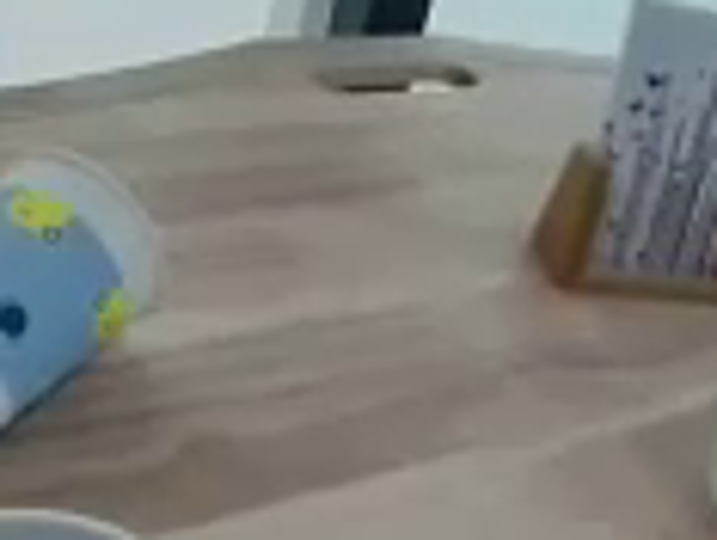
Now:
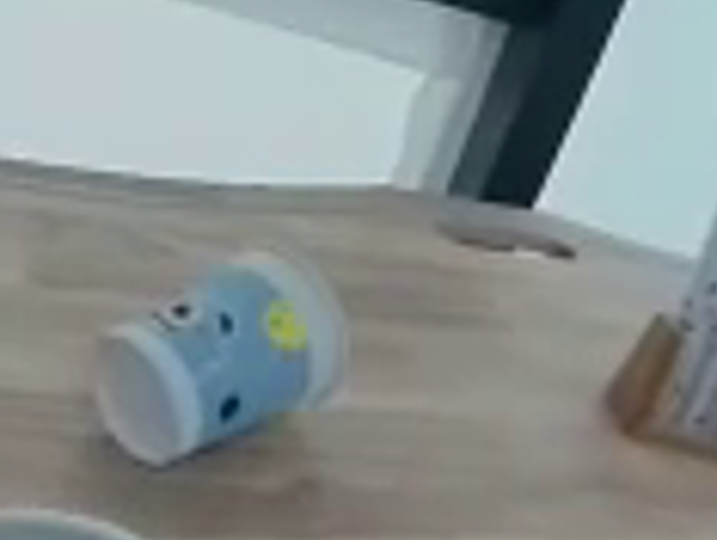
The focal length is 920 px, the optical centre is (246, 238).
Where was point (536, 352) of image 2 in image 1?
[448, 208]
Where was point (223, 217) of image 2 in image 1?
[62, 122]
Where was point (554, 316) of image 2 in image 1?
[463, 158]
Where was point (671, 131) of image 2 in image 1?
out of view
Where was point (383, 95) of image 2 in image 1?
out of view
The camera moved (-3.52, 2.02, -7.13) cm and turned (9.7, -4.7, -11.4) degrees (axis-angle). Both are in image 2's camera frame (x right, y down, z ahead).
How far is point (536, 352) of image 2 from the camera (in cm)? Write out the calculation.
Match in image 1: (448, 208)
Lens distortion: too large to triangulate
Depth ≈ 51.8 cm
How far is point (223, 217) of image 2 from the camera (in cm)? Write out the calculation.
Match in image 1: (62, 122)
Lens distortion: small
With the camera's turn undone = (62, 122) rotated by (-9.7, 4.7, 11.4) degrees = (151, 252)
Shift in x = 151 − 223 = -72 px
Pixels from centre = 151 − 246 = -95 px
Depth = (focal length × move right − pixels from centre × move ahead) / shift = (920 × (-3.52) − (-95) × (-7.13)) / (-72) = (-3238.4 − 677.35) / (-72) = -3915.75 / (-72) = 54.4 cm
